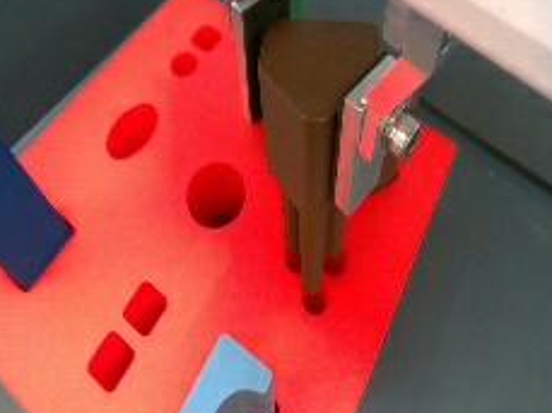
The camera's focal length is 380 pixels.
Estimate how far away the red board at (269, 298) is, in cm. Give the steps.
Physical size ≈ 18.1 cm
Edge pixels: (70, 221), (380, 342)
Size in the image = √((380 − 70)² + (342 − 221)²) = 333 px
Depth = focal length × physical size ÷ size in the image = 380 × 18.1 ÷ 333 = 20.7 cm
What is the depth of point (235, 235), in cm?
21.5
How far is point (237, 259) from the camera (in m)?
0.209
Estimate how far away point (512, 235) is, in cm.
27.5
